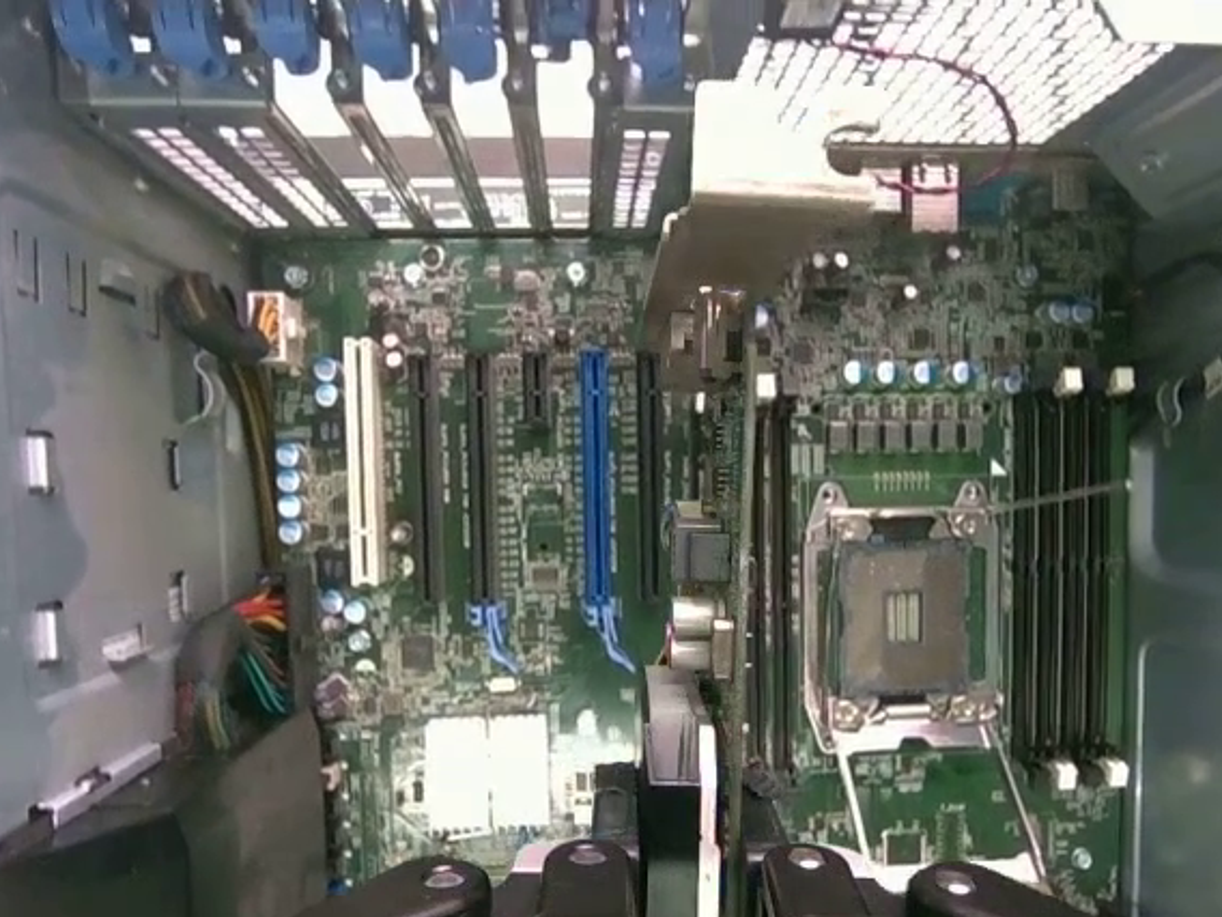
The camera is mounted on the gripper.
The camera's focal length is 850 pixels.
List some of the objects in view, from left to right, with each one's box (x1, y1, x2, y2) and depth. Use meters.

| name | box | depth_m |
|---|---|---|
| colored wire bundle | [194, 682, 235, 751] | 0.238 |
| colored wire bundle | [219, 362, 280, 568] | 0.287 |
| colored wire bundle | [232, 590, 293, 717] | 0.269 |
| green motherboard | [265, 187, 1127, 908] | 0.299 |

